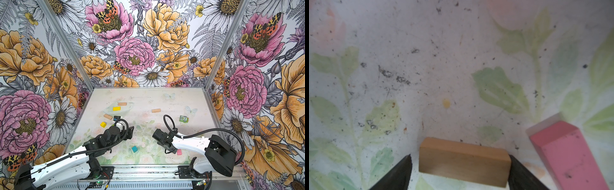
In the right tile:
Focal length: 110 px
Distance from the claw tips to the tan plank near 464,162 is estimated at 10 millimeters.
